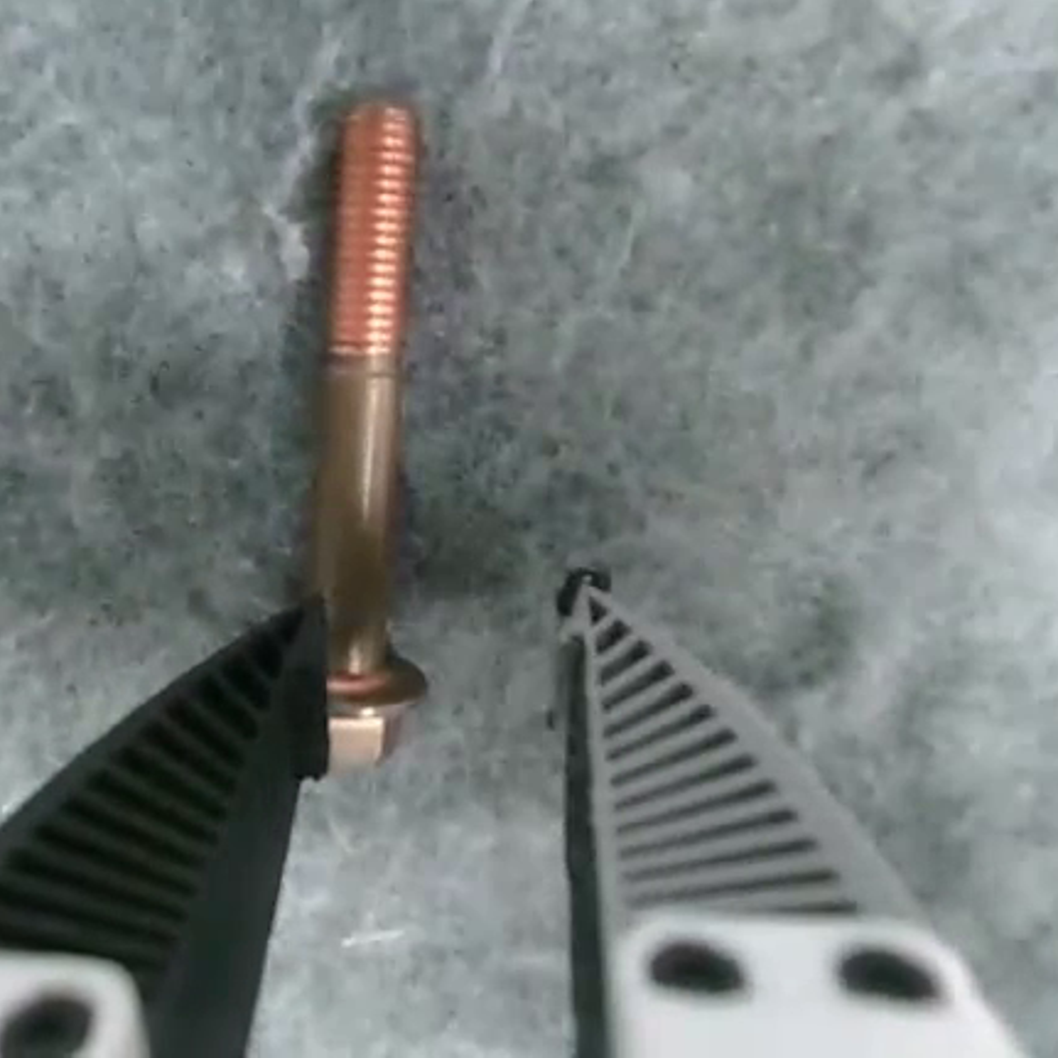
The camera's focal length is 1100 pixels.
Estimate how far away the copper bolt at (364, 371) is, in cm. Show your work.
Actual span ≈ 7.2 cm
Edges: (362, 104), (368, 762)
Apparent span = √((368 - 362)² + (762 - 104)²) = 658 px
Distance from the camera = focal length × actual span / apparent span = 1100 × 7.2 / 658 = 12.0 cm
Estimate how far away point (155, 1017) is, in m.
0.077
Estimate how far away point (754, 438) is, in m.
0.130
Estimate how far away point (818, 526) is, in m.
0.132
